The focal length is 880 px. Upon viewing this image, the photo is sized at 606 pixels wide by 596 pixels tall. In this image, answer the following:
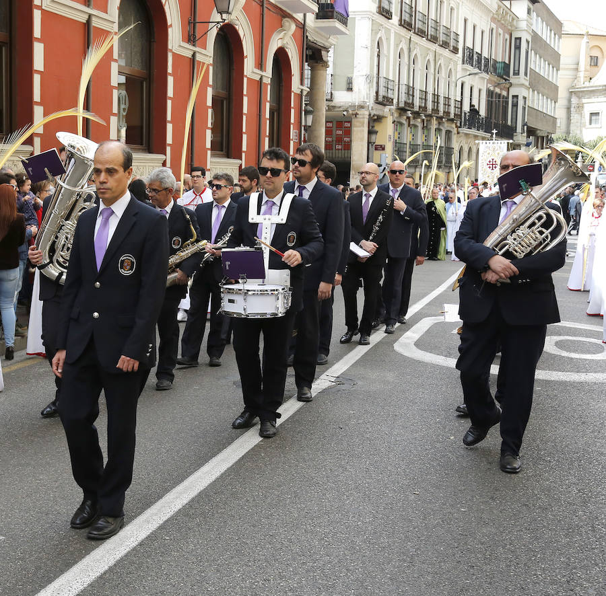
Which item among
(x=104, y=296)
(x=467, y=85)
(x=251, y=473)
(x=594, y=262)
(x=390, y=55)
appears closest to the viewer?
(x=104, y=296)

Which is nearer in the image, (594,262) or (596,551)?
(596,551)

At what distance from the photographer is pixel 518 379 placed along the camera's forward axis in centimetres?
559

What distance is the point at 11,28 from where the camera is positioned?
13.1 m

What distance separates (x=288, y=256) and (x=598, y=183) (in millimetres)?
18761

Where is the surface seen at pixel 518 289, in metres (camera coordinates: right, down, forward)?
(1.35, -0.05, 5.55)

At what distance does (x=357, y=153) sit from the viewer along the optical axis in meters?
41.6

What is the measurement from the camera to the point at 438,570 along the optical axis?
163 inches

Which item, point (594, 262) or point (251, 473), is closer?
point (251, 473)

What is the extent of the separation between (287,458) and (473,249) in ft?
5.95

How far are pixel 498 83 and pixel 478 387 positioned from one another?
62852 millimetres

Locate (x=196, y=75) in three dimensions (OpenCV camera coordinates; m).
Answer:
(-2.19, -4.59, 18.19)

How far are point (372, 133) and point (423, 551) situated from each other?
3801 centimetres

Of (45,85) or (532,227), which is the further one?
(45,85)

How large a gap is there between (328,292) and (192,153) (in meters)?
11.7

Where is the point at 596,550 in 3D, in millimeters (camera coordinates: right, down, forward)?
(1468, 1263, 4418)

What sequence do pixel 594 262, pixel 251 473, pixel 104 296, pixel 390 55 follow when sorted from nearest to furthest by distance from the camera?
pixel 104 296
pixel 251 473
pixel 594 262
pixel 390 55

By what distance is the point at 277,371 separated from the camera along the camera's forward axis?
639cm

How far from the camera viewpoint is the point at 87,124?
576 inches

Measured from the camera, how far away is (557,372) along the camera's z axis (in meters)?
8.77

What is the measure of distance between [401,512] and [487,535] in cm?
50

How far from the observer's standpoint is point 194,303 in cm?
877

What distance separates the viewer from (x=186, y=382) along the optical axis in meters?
7.98
